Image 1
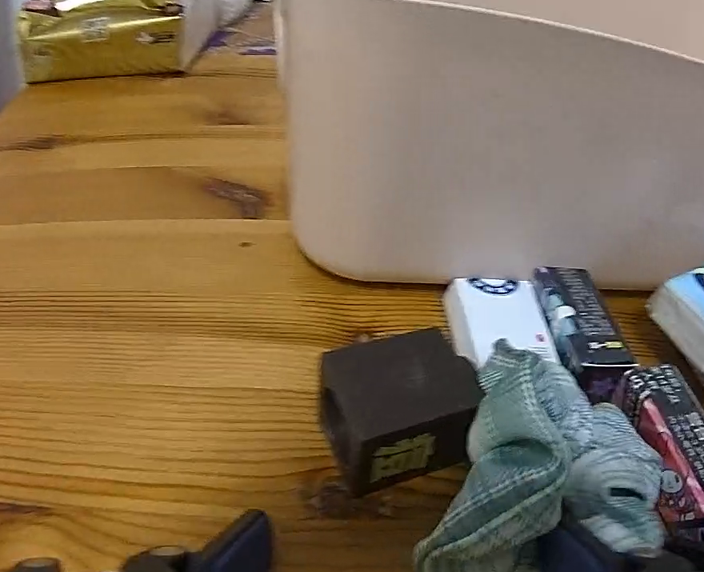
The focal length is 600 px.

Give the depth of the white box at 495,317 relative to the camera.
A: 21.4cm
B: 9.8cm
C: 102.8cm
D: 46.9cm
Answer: A: 21.4cm
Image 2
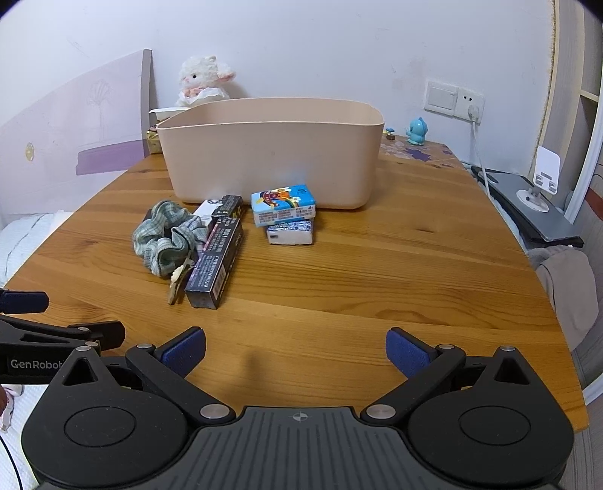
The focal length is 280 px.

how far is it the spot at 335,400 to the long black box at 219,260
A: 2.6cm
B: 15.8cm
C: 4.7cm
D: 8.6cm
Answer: B: 15.8cm
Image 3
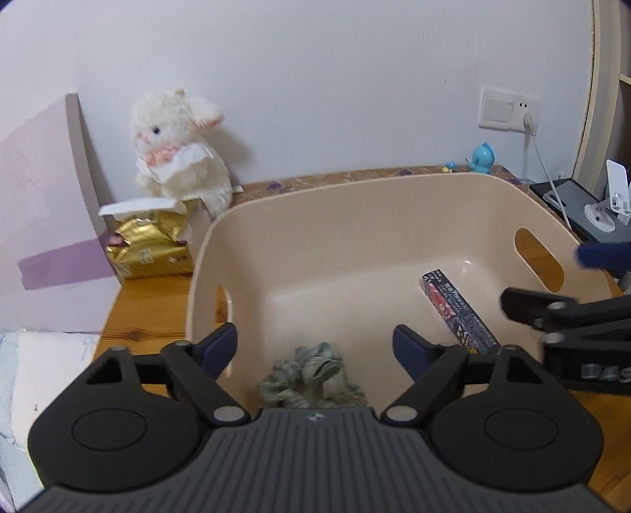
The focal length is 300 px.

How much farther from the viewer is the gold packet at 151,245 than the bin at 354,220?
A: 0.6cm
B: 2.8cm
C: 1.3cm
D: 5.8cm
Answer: D: 5.8cm
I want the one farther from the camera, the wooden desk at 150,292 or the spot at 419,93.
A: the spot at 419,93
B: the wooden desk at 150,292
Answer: A: the spot at 419,93
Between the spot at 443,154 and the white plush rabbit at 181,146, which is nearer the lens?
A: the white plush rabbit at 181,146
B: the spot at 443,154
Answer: A: the white plush rabbit at 181,146
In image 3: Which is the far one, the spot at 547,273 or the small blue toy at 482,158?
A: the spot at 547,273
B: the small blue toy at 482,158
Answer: B: the small blue toy at 482,158
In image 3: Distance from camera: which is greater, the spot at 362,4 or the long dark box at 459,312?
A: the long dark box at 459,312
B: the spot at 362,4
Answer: B: the spot at 362,4
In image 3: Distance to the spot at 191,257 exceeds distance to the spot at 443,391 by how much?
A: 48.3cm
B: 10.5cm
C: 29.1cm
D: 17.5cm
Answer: C: 29.1cm
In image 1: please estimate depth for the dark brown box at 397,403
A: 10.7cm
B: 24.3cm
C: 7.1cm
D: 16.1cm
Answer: D: 16.1cm
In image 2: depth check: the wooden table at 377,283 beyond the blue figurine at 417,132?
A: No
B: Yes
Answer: A: No
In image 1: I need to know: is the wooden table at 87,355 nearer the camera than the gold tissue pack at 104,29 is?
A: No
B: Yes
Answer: B: Yes
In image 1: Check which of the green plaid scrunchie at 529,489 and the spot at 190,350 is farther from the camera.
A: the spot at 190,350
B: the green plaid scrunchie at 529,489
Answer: A: the spot at 190,350
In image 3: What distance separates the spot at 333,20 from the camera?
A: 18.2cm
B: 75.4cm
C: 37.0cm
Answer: C: 37.0cm
